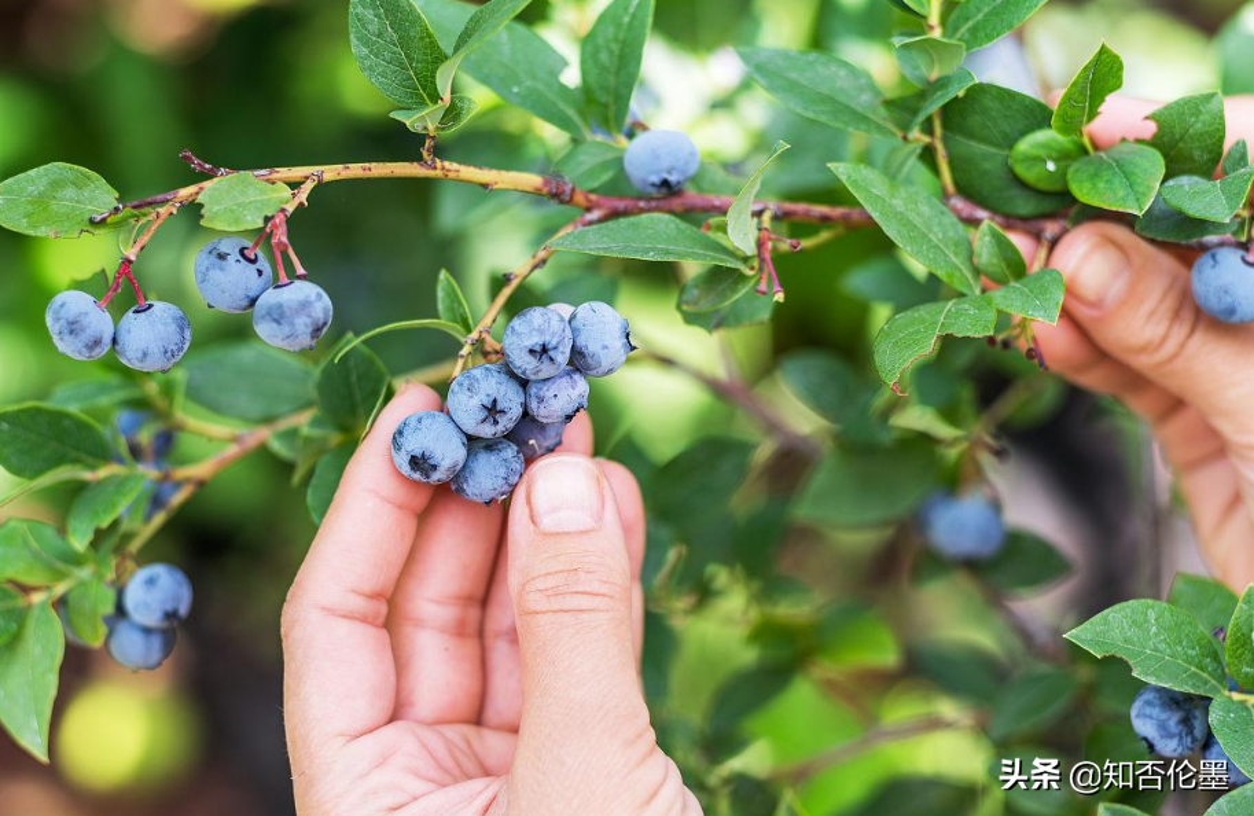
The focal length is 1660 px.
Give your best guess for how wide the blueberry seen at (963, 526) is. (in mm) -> About 15 mm.
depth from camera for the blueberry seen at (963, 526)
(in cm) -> About 27.8 cm.
